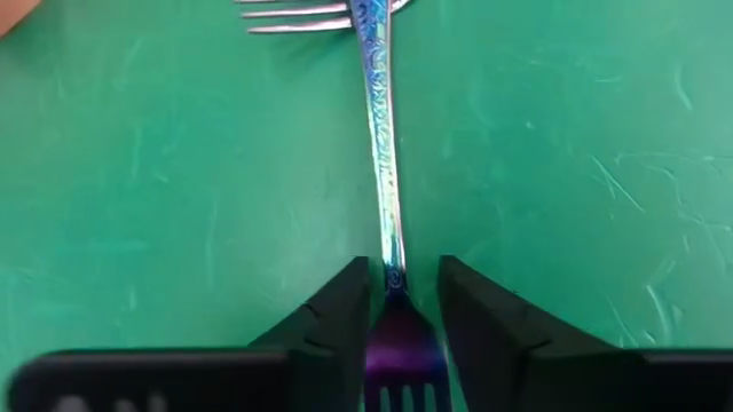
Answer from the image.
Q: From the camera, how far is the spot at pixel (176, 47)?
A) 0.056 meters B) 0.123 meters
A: B) 0.123 meters
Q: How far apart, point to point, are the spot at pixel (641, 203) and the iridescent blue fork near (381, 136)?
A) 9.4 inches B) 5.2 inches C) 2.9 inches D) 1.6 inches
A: C) 2.9 inches
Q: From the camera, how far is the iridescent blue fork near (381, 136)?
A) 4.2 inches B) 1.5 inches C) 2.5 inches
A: A) 4.2 inches
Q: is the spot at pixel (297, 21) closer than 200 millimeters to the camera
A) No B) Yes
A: B) Yes
